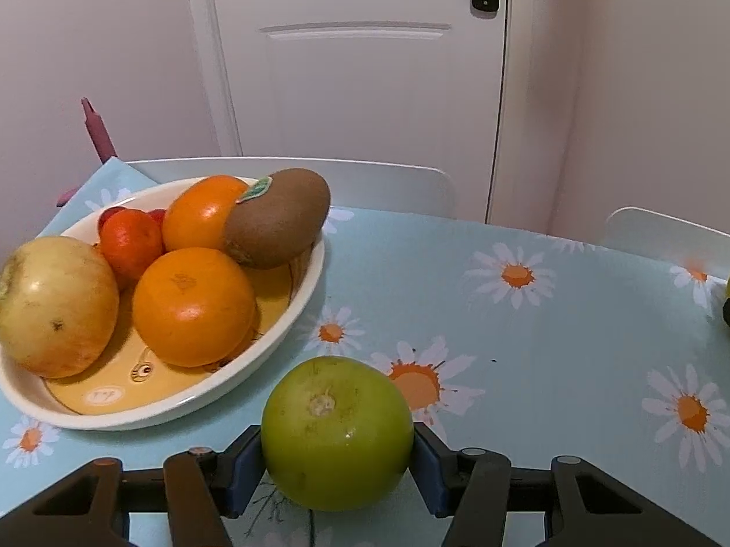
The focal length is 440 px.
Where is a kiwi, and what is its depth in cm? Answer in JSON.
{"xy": [280, 218], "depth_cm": 19.1}
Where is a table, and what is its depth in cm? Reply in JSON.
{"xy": [548, 340], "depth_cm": 21.0}
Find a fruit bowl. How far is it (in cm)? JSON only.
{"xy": [158, 407], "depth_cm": 15.6}
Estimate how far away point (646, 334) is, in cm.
20.7
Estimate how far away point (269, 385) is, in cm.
20.4
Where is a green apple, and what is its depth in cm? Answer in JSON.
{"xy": [337, 431], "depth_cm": 11.8}
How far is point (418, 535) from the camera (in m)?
0.152
